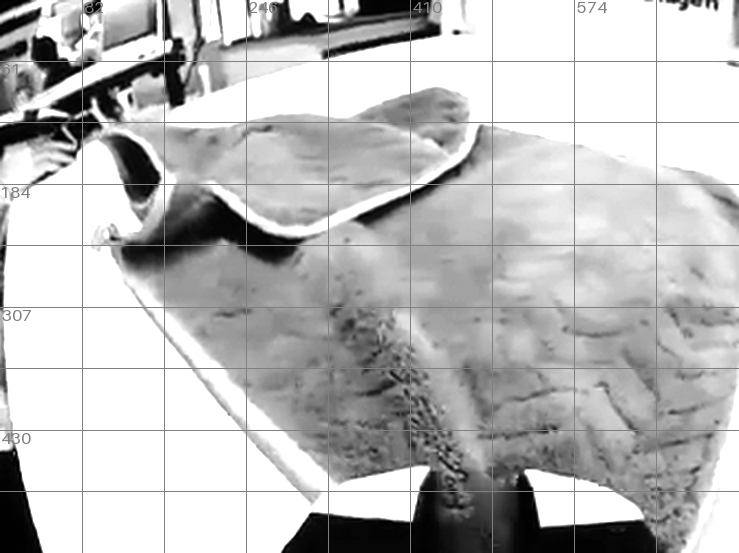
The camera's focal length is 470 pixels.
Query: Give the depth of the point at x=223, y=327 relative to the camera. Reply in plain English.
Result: The distance from the camera to the point at x=223, y=327 is 21.5 cm.
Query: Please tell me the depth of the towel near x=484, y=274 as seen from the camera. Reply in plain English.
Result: The camera is separated from the towel near x=484, y=274 by 21.4 cm.
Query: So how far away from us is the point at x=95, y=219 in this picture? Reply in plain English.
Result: The scene depth at the point at x=95, y=219 is 39.0 cm.
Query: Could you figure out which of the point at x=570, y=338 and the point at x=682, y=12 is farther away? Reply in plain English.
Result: Seen from the camera, of the point at x=570, y=338 and the point at x=682, y=12 the further one is the point at x=682, y=12.
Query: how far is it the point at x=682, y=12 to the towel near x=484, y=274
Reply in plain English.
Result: The actual distance between the point at x=682, y=12 and the towel near x=484, y=274 is close to 269.4 cm.
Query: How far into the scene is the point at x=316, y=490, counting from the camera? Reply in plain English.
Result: The range from the camera to the point at x=316, y=490 is 13.5 cm.
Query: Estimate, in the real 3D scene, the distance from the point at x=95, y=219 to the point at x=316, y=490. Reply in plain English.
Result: The estimated distance from the point at x=316, y=490 to the point at x=95, y=219 is 37.4 cm.
